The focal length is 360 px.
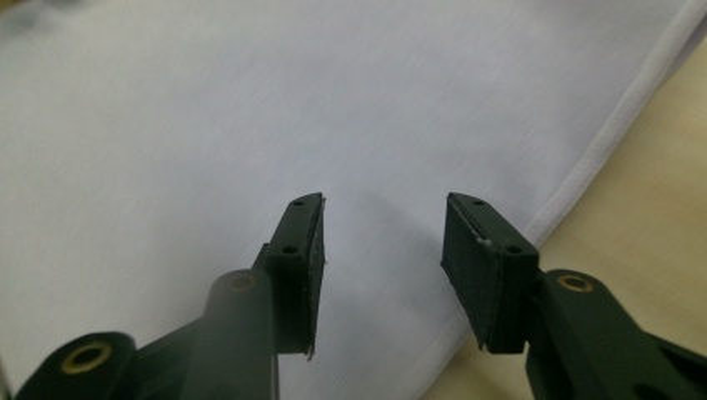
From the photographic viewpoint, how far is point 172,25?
0.225m

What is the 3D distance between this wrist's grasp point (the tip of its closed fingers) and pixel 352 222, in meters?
0.027

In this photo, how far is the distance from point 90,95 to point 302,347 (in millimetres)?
223

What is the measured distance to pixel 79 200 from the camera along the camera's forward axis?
0.184 m

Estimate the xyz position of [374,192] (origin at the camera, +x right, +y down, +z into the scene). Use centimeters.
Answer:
(0.9, -0.3, 14.3)

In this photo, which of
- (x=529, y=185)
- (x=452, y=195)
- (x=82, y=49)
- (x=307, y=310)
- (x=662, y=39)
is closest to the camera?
(x=307, y=310)

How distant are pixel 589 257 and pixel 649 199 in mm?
31

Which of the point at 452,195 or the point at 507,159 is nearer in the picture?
the point at 452,195

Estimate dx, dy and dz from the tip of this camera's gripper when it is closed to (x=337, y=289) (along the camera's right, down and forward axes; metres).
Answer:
(-0.014, 0.022, 0.012)

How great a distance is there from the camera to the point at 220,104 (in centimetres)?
19.0

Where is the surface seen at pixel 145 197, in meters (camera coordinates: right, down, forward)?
(-0.101, -0.002, 0.176)

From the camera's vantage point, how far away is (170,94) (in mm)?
202

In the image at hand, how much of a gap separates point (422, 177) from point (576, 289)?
0.257 feet

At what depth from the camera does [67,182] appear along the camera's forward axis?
191 millimetres

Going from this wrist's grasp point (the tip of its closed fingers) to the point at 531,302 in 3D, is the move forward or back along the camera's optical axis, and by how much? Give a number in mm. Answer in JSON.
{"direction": "back", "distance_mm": 41}

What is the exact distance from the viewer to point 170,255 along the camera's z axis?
161mm

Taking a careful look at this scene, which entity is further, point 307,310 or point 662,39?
point 662,39

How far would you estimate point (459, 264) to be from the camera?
9.2cm

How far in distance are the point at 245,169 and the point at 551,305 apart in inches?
5.53

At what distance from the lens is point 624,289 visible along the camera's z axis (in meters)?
0.118

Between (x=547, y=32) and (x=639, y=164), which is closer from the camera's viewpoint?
(x=639, y=164)

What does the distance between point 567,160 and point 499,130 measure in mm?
27

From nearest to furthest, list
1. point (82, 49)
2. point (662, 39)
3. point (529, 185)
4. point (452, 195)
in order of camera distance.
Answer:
1. point (452, 195)
2. point (529, 185)
3. point (662, 39)
4. point (82, 49)

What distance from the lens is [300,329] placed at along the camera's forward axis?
0.077 metres

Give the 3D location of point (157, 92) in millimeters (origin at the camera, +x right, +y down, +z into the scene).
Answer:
(-110, -62, 204)

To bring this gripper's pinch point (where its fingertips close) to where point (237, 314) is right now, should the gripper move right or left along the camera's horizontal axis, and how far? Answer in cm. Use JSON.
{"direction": "left", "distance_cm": 2.8}

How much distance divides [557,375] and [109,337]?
0.075 metres
